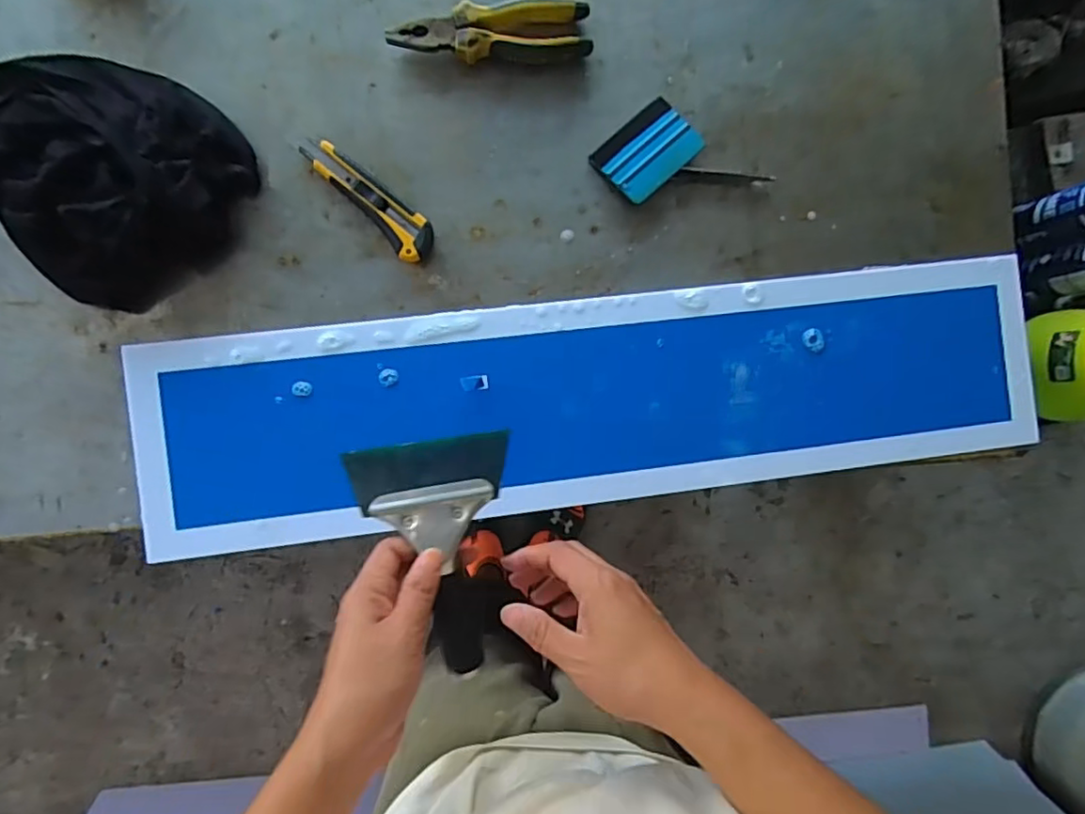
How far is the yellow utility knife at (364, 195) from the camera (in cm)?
56.7
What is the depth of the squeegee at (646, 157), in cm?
59.6
